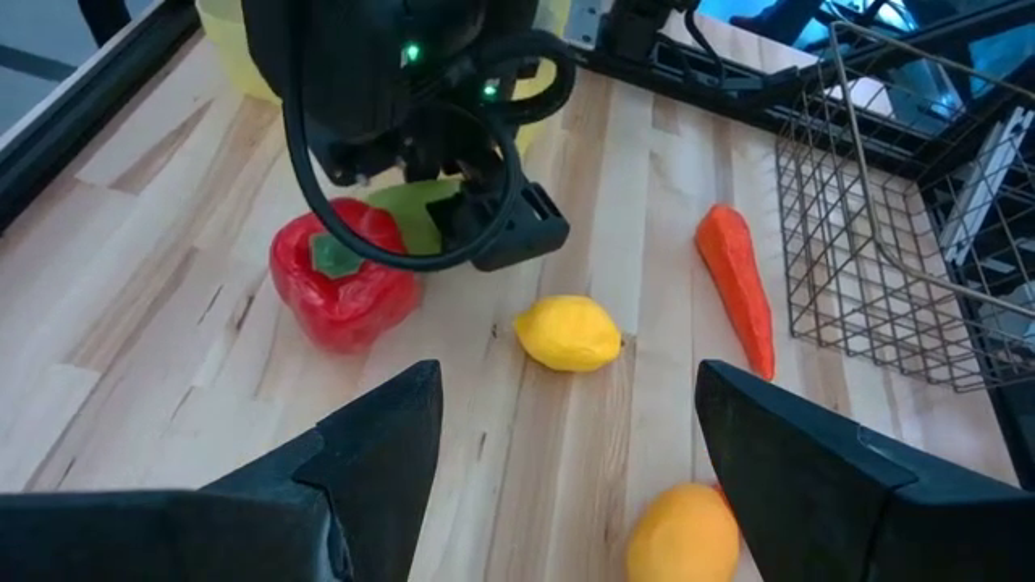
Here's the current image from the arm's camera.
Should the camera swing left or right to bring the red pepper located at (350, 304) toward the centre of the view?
left
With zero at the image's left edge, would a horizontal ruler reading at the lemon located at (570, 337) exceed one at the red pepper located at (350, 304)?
yes
